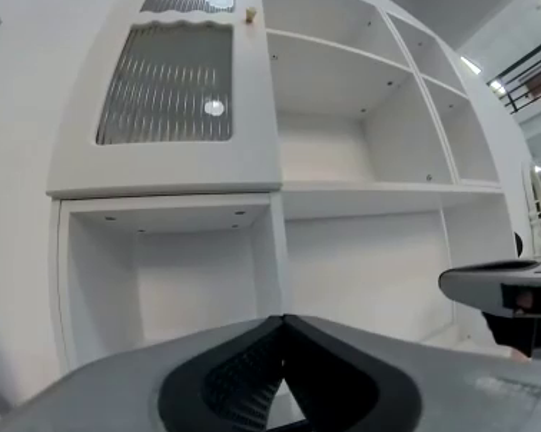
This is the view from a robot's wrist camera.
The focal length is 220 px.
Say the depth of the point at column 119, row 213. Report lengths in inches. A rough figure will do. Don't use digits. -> Ten inches.
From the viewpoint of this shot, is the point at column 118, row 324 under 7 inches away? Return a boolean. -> False
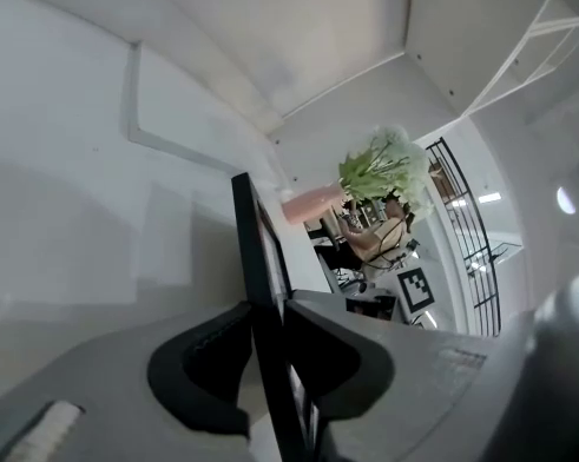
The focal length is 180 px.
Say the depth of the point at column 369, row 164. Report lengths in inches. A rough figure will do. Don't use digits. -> Twelve inches.
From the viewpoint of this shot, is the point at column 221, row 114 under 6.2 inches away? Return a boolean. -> False
